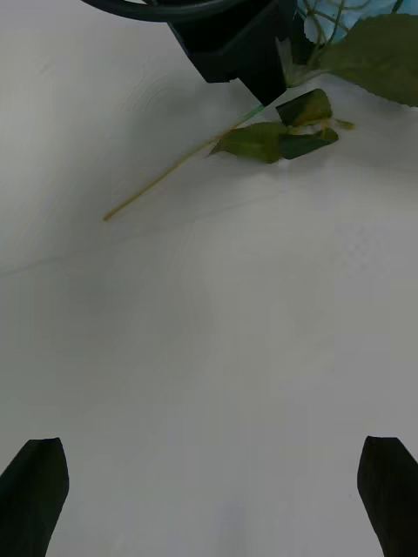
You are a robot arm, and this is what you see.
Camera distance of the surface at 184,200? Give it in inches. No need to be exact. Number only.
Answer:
11
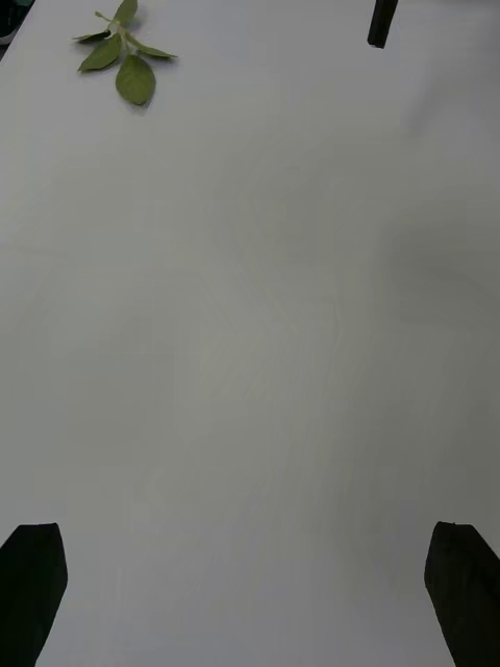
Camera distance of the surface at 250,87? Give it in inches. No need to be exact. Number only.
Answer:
17
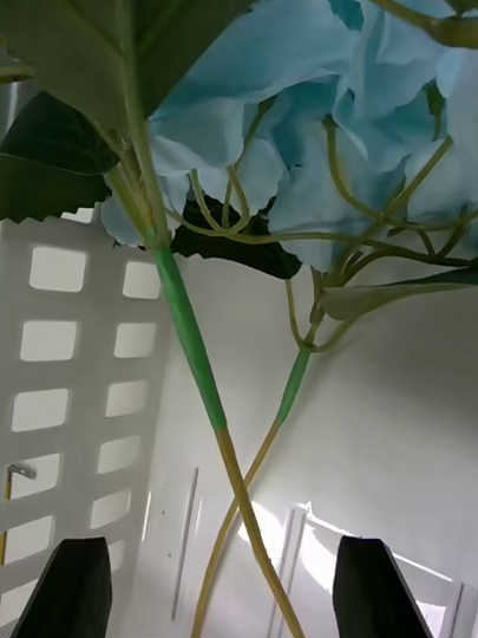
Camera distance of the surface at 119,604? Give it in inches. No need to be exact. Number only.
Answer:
9
